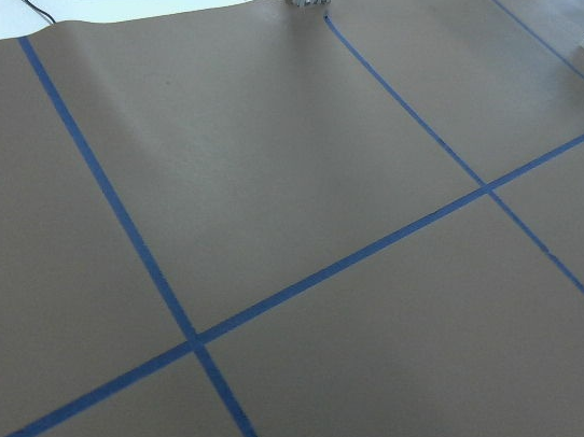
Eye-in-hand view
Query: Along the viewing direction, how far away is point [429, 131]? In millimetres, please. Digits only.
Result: 646
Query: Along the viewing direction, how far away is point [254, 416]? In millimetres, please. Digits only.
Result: 391
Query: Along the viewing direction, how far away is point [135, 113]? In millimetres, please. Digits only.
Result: 534
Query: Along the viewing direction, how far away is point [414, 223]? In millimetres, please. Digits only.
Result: 549
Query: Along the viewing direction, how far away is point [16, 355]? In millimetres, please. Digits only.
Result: 372
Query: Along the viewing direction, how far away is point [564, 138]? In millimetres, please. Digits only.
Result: 719
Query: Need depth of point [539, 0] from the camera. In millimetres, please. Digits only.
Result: 975
